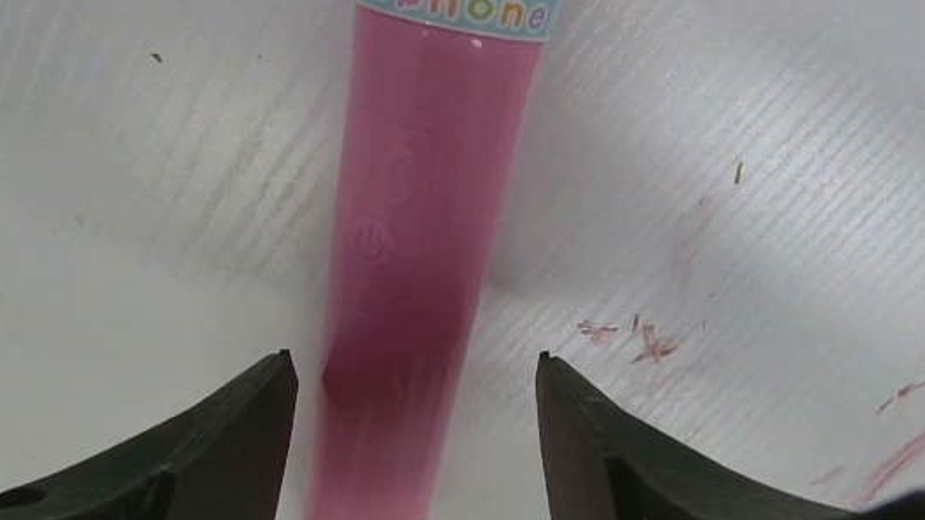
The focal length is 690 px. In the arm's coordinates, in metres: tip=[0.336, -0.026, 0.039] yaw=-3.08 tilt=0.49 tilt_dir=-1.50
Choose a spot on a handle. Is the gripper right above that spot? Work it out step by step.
Handle: at (437, 95)
Going straight down, the gripper lands at: (415, 371)
Error right in the picture: about 0.006 m
Error up in the picture: about 0.060 m
Picture right, in the arm's axes = (cos(yaw), sin(yaw)) = (cos(-3.08), sin(-3.08)) = (-0.998, -0.062)
Picture up, in the arm's axes = (-sin(yaw), cos(yaw)) = (0.062, -0.998)
Move = error right * picture right + error up * picture up = 0.006 * (-0.998, -0.062) + 0.060 * (0.062, -0.998) = (-0.002, -0.060) m
Goal = tip + move = (0.336, -0.026) + (-0.002, -0.060) = (0.334, -0.086) m
Distance to move = sqrt((-0.002)^2 + (-0.060)^2) = 0.060 m
Lined up (within 0.02 m)? 0.060 >= 0.02, so no
